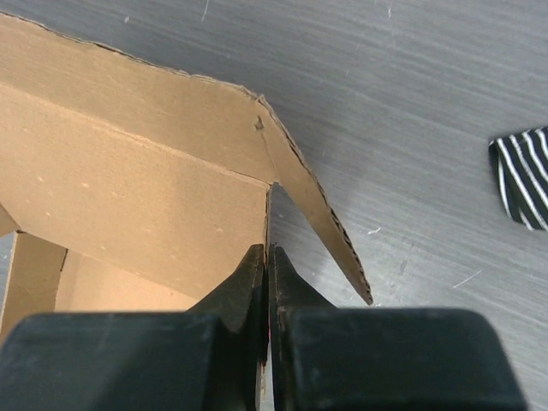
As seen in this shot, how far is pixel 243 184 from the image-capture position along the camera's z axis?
155 millimetres

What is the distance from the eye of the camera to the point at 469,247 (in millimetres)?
298

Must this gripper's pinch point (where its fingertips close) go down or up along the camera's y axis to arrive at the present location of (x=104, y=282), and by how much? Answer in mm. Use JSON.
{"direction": "down", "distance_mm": 58}

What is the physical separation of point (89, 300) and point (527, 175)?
42.7 centimetres

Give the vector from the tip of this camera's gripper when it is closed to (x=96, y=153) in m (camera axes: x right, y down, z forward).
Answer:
(-0.092, -0.048, 0.032)

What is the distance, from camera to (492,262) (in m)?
0.297

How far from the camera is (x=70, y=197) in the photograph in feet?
0.746

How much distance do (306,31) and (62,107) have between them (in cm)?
22.0

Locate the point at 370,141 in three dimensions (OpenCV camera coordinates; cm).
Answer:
(9.1, -6.1, 30.2)

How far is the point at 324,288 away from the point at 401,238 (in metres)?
0.087

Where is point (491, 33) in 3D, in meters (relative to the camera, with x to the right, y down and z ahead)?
(0.181, -0.143, 0.270)

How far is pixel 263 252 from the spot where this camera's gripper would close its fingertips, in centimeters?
1.9

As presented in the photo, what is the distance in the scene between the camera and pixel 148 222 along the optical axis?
0.701 feet

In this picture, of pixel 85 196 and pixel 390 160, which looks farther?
pixel 390 160

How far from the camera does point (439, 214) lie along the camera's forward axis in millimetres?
300

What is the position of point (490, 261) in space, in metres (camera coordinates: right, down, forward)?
(0.197, 0.046, 0.297)

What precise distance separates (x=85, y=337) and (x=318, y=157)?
294 millimetres

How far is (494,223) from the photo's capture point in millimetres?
291

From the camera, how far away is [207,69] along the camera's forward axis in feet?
1.053

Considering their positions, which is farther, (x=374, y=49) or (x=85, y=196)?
(x=374, y=49)

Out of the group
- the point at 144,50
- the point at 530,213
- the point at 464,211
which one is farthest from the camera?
the point at 144,50

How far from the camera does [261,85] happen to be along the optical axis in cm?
31.3

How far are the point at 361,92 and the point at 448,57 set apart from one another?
0.244 ft

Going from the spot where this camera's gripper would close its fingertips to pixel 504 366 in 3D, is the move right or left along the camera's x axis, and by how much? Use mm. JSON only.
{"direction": "right", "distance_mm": 25}

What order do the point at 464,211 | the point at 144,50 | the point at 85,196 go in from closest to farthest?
1. the point at 85,196
2. the point at 464,211
3. the point at 144,50

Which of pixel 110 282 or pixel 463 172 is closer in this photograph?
pixel 463 172

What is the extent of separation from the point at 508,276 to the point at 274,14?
314 millimetres
